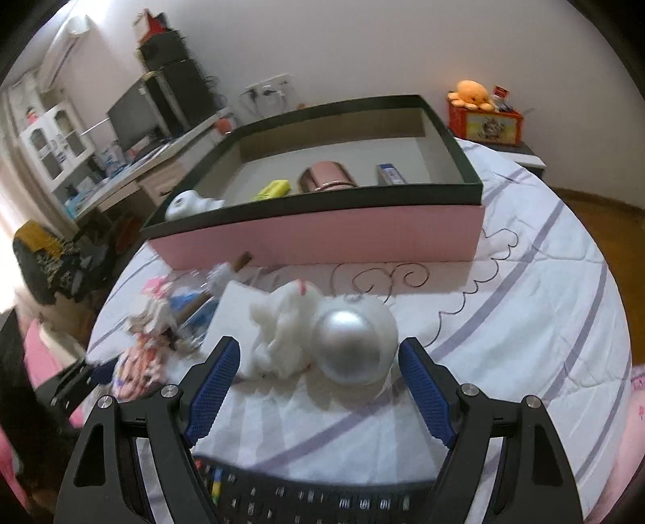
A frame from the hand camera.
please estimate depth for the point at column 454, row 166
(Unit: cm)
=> The point at column 454, row 166 has a depth from the camera of 15.1 centimeters.
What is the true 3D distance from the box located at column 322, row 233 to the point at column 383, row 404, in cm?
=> The distance of the box located at column 322, row 233 from the point at column 383, row 404 is about 10.6 centimeters.
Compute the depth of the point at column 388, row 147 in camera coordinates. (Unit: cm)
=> The distance from the camera to the point at column 388, row 147 is 26.6 centimeters.
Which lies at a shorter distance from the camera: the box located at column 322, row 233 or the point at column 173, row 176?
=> Depth-wise, of the box located at column 322, row 233 and the point at column 173, row 176, the nearer is the box located at column 322, row 233.
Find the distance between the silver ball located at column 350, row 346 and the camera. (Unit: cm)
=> The silver ball located at column 350, row 346 sits 10.2 centimeters from the camera.
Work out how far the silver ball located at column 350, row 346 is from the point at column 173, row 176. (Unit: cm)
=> The distance from the silver ball located at column 350, row 346 to the point at column 173, row 176 is 107.9 centimeters.
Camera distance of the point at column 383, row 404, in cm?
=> The depth at the point at column 383, row 404 is 11.0 centimeters.
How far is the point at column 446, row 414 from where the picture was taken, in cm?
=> In this image, the depth of the point at column 446, row 414 is roughly 6.3 centimeters.
